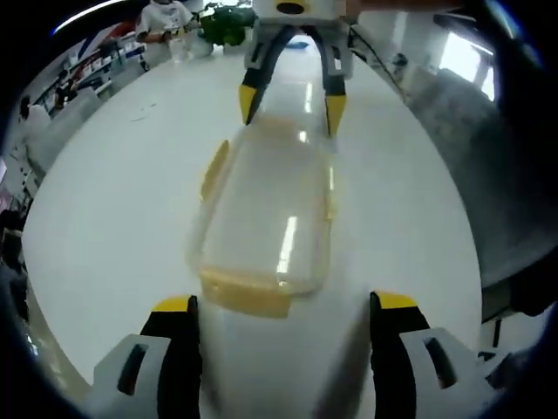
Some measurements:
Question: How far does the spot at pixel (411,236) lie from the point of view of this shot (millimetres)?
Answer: It's roughly 149 mm from the lens.

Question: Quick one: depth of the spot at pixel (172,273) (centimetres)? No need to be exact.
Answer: 12 cm, roughly.

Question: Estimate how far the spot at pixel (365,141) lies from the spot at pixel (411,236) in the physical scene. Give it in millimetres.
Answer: I'd say 137 mm.

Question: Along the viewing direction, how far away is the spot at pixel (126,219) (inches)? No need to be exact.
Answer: 6 in, roughly.

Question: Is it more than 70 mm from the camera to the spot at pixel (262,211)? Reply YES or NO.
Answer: YES

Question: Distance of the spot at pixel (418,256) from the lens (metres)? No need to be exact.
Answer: Roughly 0.14 m from the viewpoint.

